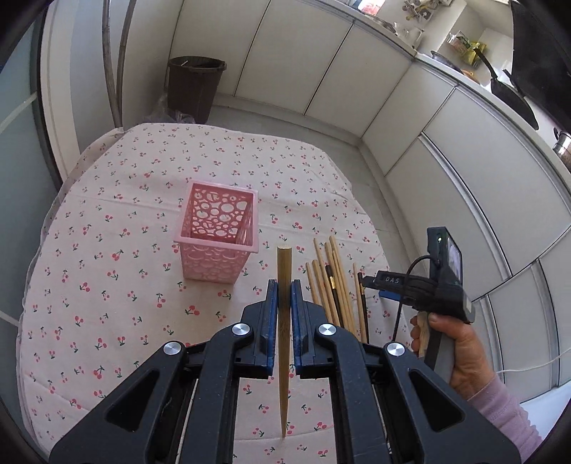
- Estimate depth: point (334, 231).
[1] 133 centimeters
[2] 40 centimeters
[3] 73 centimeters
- 2
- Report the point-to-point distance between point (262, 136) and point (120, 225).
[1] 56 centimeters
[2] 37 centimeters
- 2
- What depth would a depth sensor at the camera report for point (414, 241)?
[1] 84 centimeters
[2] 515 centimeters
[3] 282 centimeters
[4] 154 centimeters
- 1
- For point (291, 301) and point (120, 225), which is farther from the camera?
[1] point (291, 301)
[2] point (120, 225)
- 2
